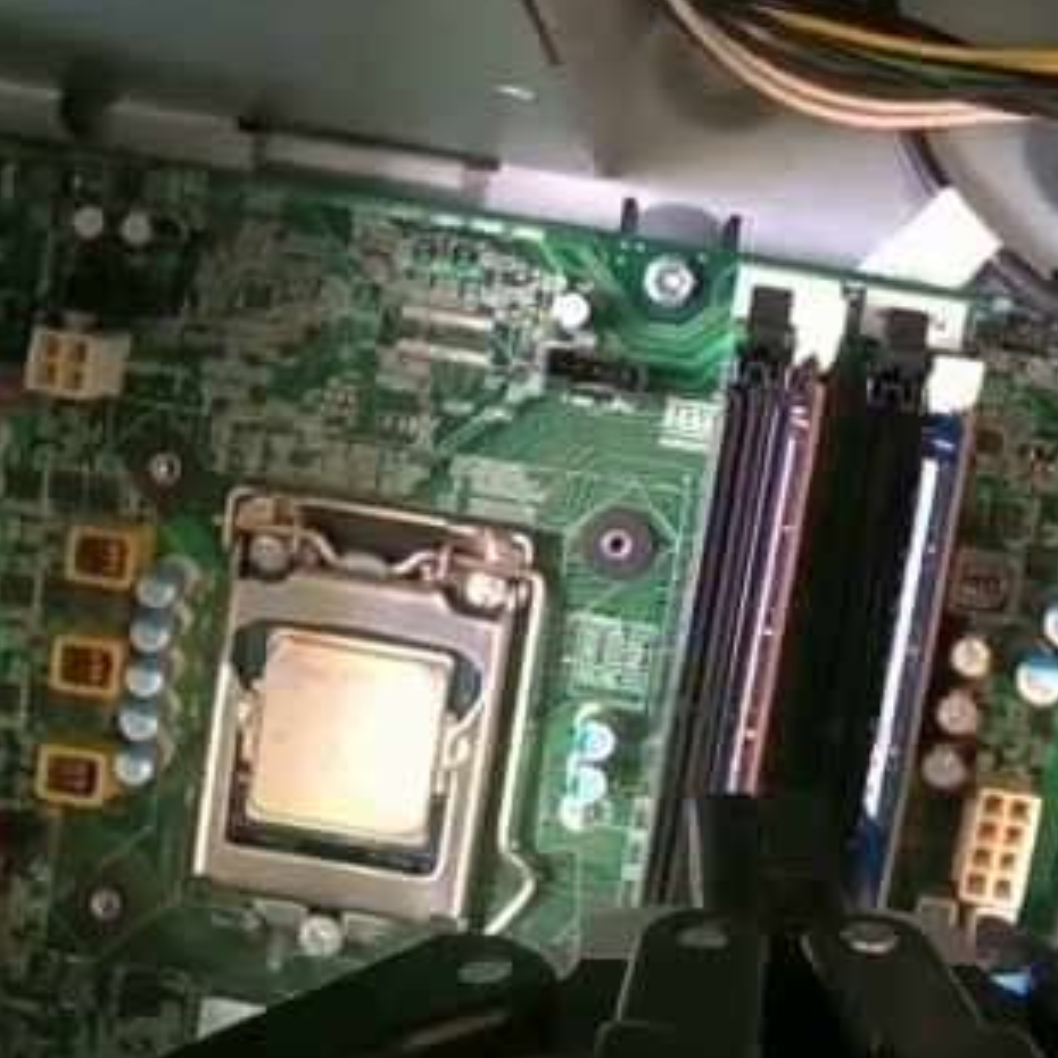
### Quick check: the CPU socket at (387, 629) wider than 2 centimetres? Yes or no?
yes

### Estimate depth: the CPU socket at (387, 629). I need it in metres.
about 0.217 metres

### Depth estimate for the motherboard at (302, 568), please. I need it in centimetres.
about 21.9 centimetres

